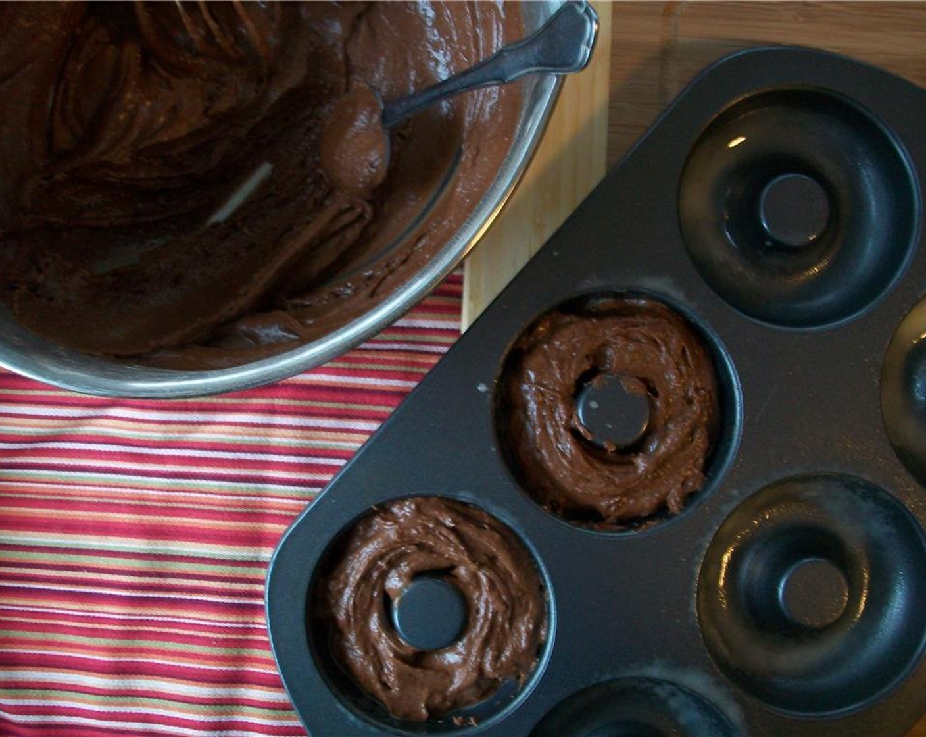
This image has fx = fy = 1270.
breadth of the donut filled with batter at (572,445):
8 centimetres.
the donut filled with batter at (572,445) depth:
44 centimetres.
